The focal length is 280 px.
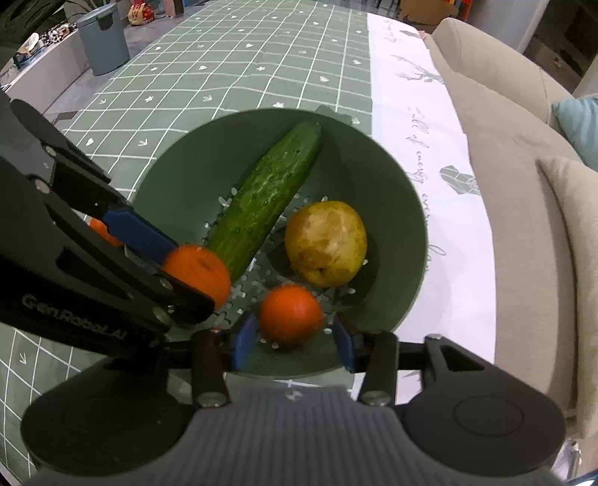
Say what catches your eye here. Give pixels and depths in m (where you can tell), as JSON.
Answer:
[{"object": "green colander bowl", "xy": [403, 209], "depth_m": 0.186}, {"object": "grey bin", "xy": [103, 37]}, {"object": "cucumber", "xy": [268, 194], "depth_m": 0.196}, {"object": "yellow-brown pear", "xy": [325, 243], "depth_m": 0.183}, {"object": "white printed cloth", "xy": [411, 112], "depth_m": 0.348}]

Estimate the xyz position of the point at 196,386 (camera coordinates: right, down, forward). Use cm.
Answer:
(-2.5, 3.4, 6.1)

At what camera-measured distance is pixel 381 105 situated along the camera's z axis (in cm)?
34.7

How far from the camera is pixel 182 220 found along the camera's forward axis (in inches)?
8.45

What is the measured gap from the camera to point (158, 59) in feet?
1.254

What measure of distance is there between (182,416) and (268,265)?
185 millimetres

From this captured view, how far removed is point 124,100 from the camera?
32.5 cm

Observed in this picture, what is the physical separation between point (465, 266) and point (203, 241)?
0.841 ft

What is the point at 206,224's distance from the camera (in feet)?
0.796

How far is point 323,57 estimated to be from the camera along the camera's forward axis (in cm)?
39.8

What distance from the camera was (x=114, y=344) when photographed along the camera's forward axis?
6.5cm

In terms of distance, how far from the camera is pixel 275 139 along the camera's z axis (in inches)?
8.84

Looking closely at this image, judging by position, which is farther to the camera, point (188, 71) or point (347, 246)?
point (188, 71)

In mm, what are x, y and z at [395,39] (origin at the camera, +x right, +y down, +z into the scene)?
(237, -504, 491)

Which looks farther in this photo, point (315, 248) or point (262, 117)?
point (262, 117)

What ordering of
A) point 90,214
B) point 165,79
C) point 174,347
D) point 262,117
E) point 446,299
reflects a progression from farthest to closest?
point 165,79
point 446,299
point 262,117
point 90,214
point 174,347

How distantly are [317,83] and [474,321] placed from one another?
1.205 feet

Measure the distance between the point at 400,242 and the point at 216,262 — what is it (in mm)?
123
